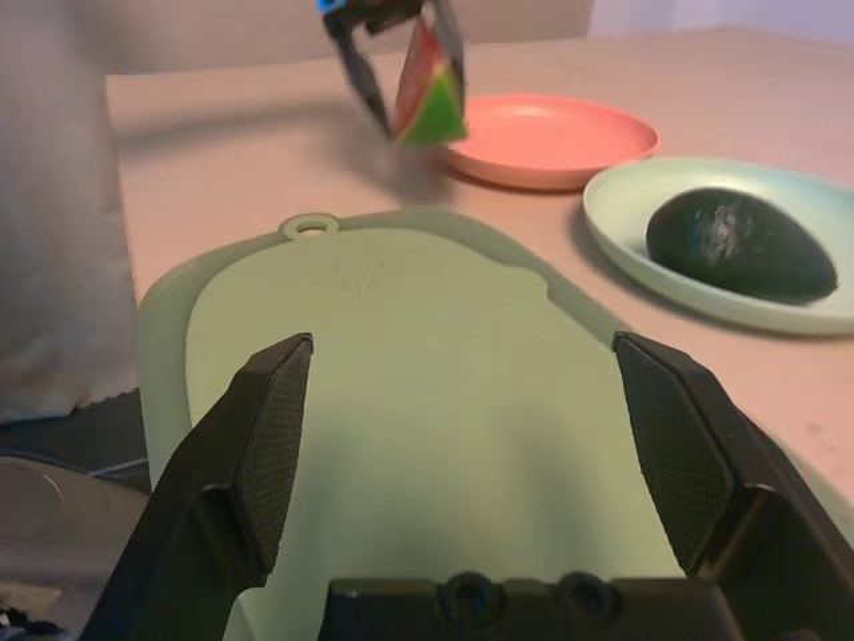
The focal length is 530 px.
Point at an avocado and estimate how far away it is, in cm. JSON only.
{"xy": [725, 239], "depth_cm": 25.7}
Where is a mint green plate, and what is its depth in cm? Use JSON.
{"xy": [623, 196], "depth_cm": 35.2}
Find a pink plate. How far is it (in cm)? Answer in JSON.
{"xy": [529, 140], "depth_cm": 44.1}
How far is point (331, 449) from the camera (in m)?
0.20
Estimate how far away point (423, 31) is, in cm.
31.1
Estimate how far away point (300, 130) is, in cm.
48.2
